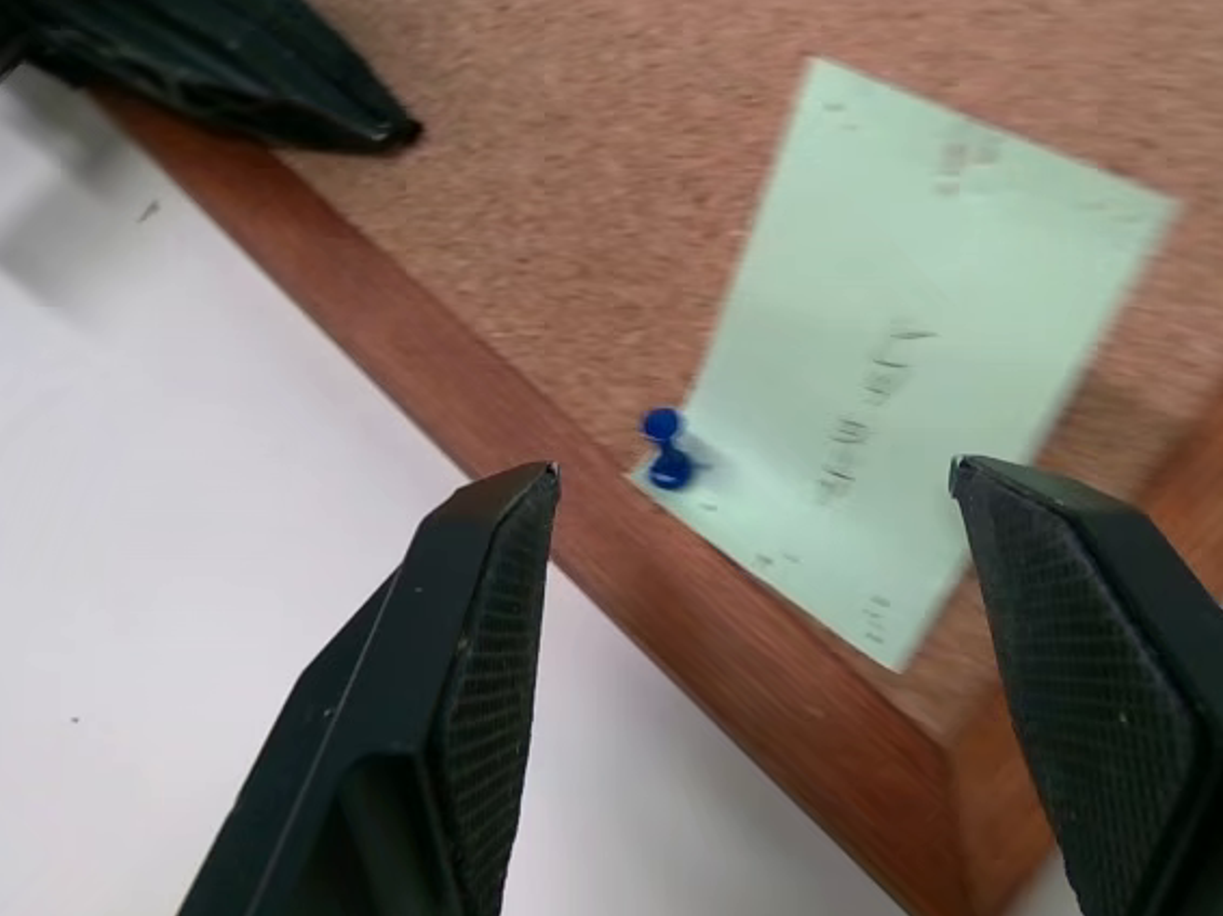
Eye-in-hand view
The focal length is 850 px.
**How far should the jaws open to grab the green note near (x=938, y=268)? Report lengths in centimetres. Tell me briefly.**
A grasp on the green note near (x=938, y=268) requires a jaw opening of about 5.5 cm.

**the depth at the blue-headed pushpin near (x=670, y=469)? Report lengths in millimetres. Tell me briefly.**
The range from the camera to the blue-headed pushpin near (x=670, y=469) is 137 mm.

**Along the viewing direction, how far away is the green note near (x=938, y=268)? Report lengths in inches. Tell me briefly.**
The green note near (x=938, y=268) sits 5.0 in from the camera.

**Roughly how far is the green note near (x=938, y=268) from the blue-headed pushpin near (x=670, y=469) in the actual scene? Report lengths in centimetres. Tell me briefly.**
Straight-line distance, the green note near (x=938, y=268) to the blue-headed pushpin near (x=670, y=469): 5.2 cm.

